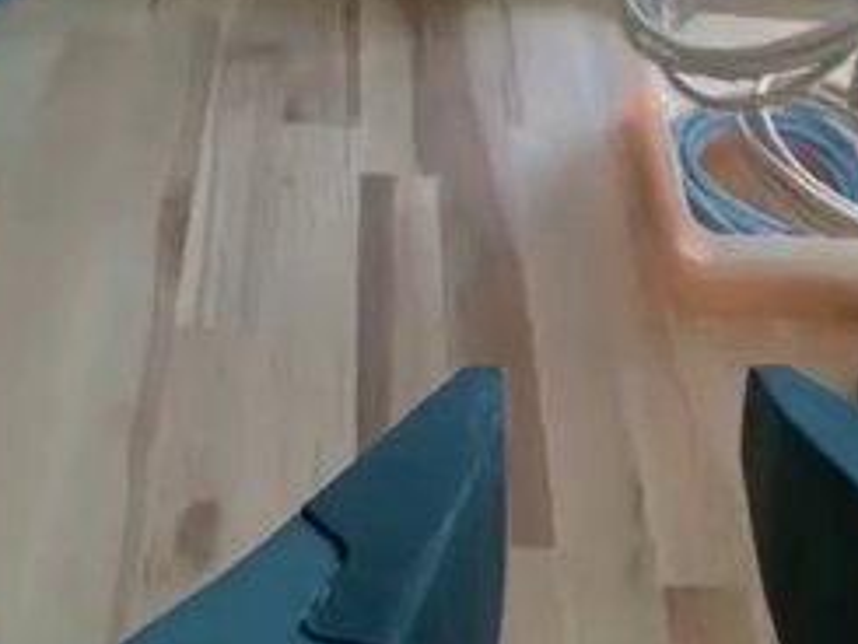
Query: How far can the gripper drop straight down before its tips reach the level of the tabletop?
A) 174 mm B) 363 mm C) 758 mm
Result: B) 363 mm
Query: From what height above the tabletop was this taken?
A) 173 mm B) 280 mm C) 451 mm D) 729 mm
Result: C) 451 mm
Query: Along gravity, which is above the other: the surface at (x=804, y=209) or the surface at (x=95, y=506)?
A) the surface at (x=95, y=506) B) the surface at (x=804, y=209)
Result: B) the surface at (x=804, y=209)
